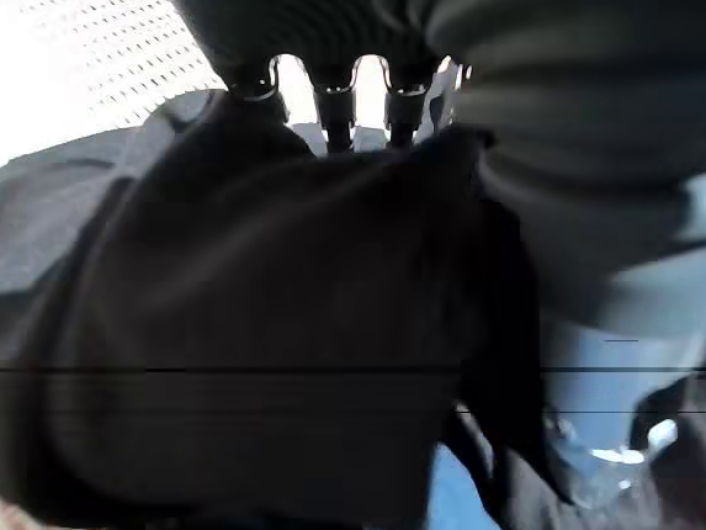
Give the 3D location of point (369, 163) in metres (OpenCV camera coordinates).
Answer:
(0.003, -0.021, 0.082)

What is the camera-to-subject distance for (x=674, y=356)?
0.072 metres

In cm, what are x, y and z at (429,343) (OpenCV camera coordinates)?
(1.4, 1.4, 7.0)

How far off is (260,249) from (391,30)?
0.046 m

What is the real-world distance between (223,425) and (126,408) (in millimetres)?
20

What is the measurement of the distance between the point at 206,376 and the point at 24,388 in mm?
42

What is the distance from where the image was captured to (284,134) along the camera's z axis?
0.100 metres

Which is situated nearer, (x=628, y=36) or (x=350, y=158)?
(x=628, y=36)

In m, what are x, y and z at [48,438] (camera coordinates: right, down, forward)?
(-0.063, 0.036, 0.077)

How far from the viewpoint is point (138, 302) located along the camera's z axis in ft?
0.246

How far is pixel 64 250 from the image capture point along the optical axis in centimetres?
9.8

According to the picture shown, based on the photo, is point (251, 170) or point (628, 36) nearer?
point (628, 36)

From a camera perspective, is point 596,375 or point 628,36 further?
point 596,375

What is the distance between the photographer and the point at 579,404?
3.19 inches

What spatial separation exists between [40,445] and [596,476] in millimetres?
120

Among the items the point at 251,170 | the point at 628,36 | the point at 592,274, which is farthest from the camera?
the point at 251,170

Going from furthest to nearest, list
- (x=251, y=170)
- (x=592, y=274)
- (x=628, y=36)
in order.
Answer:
(x=251, y=170) > (x=592, y=274) > (x=628, y=36)

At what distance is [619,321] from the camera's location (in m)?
0.069

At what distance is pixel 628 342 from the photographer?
71 mm

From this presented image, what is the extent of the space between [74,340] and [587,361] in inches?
4.06

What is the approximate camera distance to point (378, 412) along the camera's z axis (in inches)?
2.59

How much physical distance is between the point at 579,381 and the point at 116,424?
9.2cm

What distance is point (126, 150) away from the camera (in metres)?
0.104
